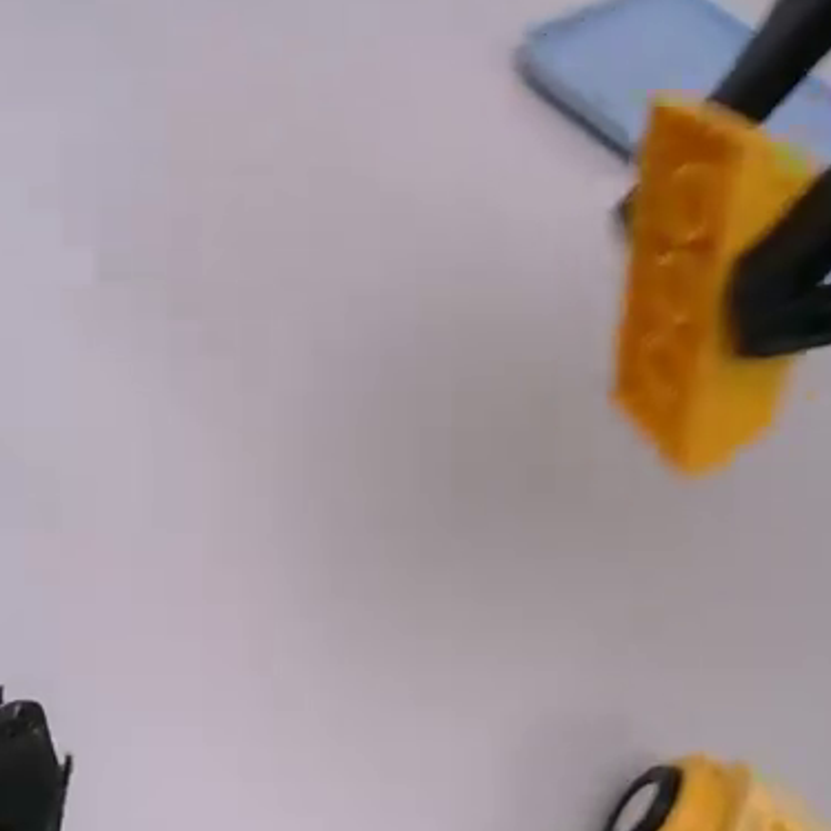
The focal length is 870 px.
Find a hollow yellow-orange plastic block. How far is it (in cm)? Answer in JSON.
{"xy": [721, 181], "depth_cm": 13.4}
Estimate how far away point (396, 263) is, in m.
0.325
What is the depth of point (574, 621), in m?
0.260
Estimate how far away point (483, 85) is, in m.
0.436
